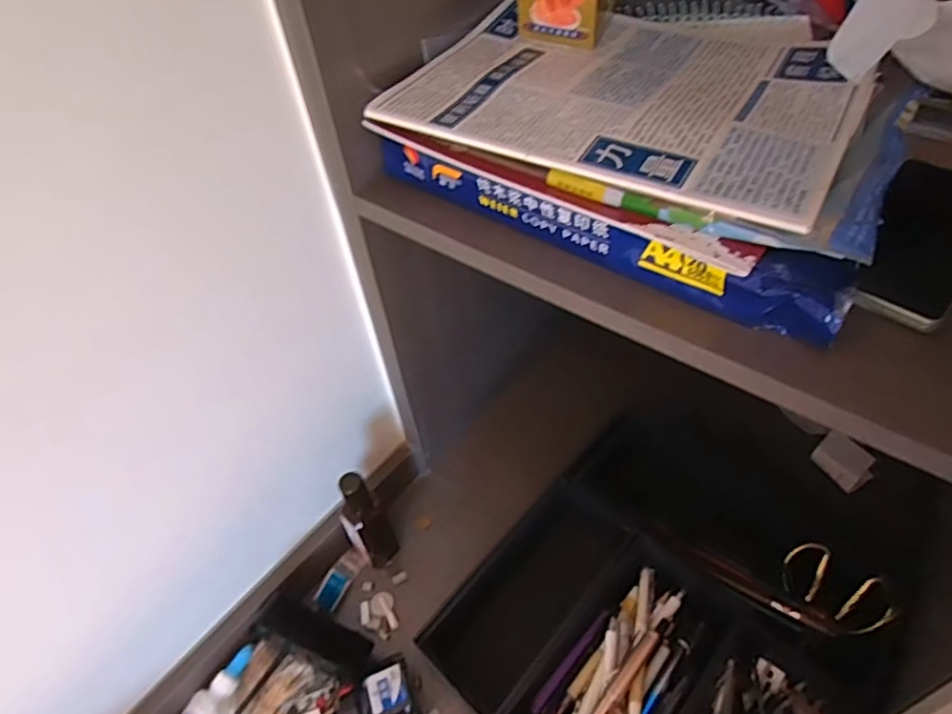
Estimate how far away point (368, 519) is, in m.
0.606
